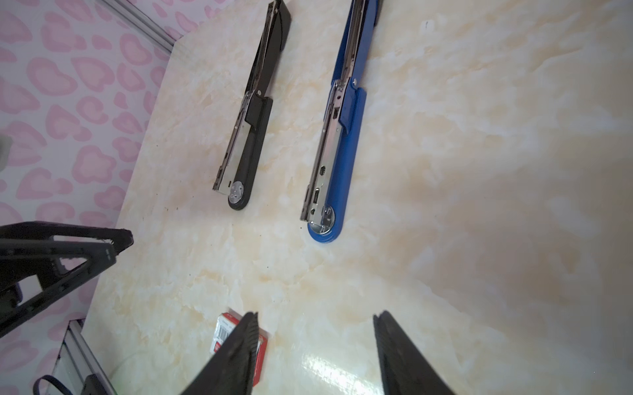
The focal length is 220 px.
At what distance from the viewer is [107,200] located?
57.8 centimetres

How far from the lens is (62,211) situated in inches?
20.27

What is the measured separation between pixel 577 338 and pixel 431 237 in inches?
3.36

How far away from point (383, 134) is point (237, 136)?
0.18 meters

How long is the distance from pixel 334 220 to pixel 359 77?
0.14m

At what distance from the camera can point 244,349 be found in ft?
0.26

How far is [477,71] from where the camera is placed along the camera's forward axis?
0.18 metres

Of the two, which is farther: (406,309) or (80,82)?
(80,82)

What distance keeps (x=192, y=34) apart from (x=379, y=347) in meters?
0.72

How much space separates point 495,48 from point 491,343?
0.669ft

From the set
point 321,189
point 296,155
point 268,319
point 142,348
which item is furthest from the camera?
point 142,348

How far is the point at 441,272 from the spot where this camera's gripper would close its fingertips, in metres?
0.12

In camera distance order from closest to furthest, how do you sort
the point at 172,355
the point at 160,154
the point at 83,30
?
the point at 172,355 → the point at 160,154 → the point at 83,30

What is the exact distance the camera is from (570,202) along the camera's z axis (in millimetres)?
135

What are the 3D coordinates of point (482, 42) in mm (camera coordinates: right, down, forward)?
(138, -120, 183)

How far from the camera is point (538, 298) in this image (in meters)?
0.13

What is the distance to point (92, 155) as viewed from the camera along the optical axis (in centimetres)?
55.2

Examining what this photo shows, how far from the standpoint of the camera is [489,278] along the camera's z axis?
14.6 cm

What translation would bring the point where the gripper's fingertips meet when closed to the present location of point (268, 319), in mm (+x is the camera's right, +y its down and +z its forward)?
(-47, 69, 137)

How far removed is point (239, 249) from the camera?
0.920ft

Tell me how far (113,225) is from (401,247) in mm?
735

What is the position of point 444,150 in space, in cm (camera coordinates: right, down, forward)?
(10.5, -3.6, 17.9)

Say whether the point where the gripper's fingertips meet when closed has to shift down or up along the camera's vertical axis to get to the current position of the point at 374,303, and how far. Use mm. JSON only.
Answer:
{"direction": "down", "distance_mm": 31}

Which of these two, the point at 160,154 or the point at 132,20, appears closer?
the point at 160,154

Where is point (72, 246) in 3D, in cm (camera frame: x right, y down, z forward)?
(-16.8, 3.1, 15.3)

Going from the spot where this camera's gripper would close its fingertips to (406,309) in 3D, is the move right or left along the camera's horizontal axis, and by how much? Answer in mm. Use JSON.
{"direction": "right", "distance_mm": 70}

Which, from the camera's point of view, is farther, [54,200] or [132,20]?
[132,20]
